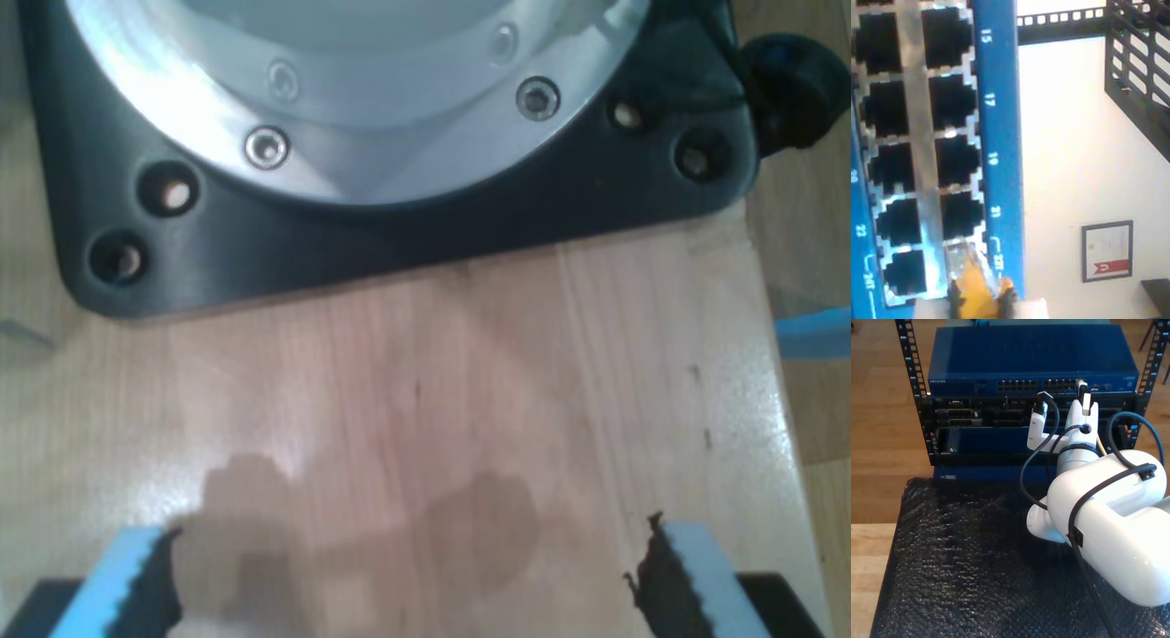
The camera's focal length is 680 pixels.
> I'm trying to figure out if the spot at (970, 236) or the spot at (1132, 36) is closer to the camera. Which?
The spot at (970, 236) is closest.
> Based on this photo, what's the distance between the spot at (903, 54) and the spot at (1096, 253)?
About 2693 mm, straight-line.
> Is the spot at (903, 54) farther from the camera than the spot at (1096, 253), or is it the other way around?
I think the spot at (1096, 253).
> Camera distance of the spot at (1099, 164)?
2623 mm from the camera.
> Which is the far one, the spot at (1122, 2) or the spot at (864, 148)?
The spot at (1122, 2) is more distant.
